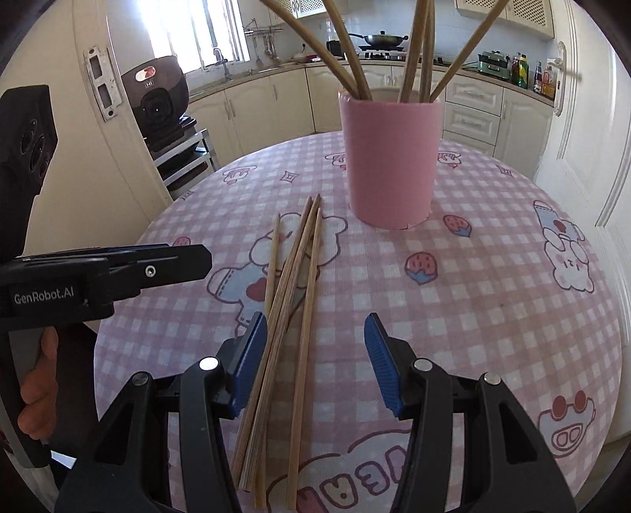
The spot at pixel (445,167) appears at a camera distance of 262 mm.
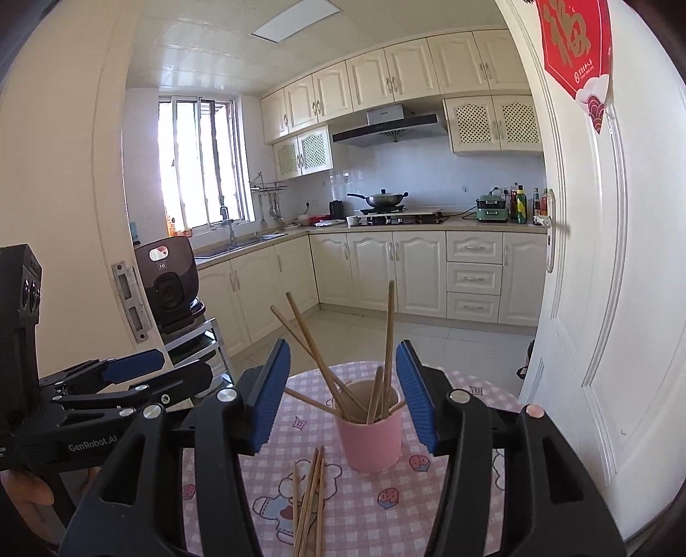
The spot at pixel (269,172) appears at a camera distance of 2571 mm.
